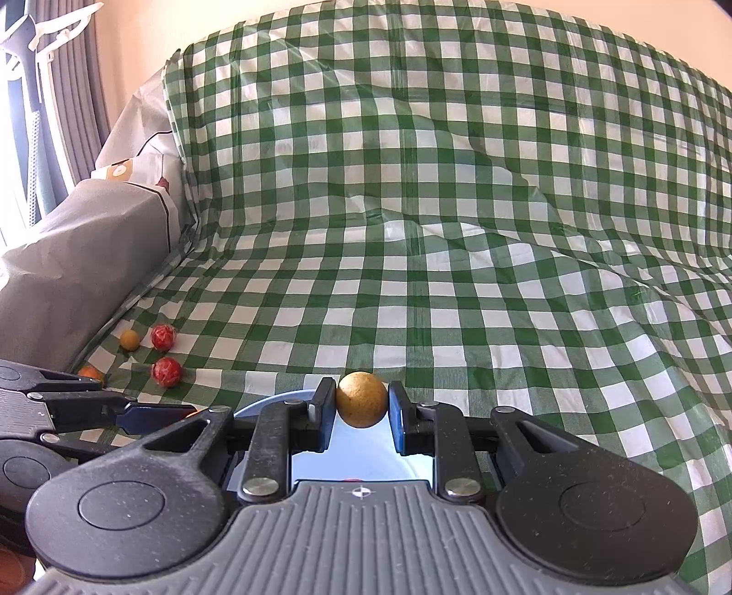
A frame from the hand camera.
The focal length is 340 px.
The depth of the small tan-yellow round fruit at (362, 398) is 4.8 inches.
From the lens, the surface at (305, 316) is about 16.1 inches away.
Seen from the camera, the surface at (516, 267) lies further off than the surface at (301, 375) by about 4.7 inches.
From where the picture was taken, the surface at (260, 257) is about 20.7 inches away.
The small tan-yellow round fruit at (362, 398) and the surface at (245, 296) sit about 14.3 inches from each other.
In the real scene, the surface at (301, 375) and the surface at (531, 137) are separated by 20.5 inches, point to point.
